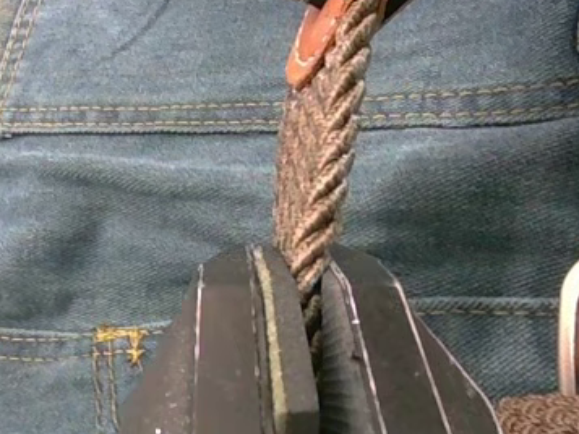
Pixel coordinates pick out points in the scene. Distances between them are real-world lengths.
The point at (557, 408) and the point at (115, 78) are one hundred sixty-six millimetres apart.
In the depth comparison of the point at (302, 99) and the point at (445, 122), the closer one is the point at (302, 99).
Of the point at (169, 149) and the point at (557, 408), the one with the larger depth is the point at (169, 149).
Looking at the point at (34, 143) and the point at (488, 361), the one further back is the point at (34, 143).
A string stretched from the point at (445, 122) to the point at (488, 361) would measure sixty-two millimetres.
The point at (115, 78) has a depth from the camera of two hundred twelve millimetres.
